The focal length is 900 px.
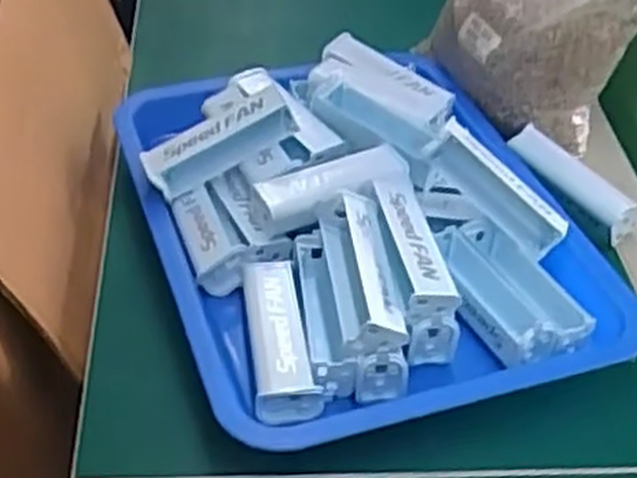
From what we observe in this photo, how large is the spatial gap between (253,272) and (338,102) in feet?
0.487

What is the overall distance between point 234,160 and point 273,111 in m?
0.041

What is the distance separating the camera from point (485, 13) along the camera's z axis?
2.183 ft

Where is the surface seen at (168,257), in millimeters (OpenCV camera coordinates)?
(-92, 11, 551)

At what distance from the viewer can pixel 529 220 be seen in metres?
0.576

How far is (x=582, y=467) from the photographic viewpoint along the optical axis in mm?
497

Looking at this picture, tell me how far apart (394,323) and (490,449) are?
8.5 centimetres

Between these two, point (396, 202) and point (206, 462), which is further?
point (396, 202)

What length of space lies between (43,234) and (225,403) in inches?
6.09

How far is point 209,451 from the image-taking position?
480 mm

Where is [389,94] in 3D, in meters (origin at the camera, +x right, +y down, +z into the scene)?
(0.050, -0.103, 0.645)

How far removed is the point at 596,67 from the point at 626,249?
5.28 inches

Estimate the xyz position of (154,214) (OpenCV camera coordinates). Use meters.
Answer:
(-0.105, -0.015, 0.571)

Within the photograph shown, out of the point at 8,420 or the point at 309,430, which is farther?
the point at 8,420

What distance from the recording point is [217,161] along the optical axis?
580 mm

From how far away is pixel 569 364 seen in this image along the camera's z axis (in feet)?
1.666

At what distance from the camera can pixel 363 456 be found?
18.94 inches

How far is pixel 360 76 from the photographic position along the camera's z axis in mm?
666

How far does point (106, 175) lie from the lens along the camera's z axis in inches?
25.40

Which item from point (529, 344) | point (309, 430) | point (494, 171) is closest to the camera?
point (309, 430)

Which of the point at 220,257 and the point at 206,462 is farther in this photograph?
the point at 220,257

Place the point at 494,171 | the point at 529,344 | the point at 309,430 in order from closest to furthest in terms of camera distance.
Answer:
the point at 309,430
the point at 529,344
the point at 494,171

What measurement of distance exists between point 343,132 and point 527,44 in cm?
14.8
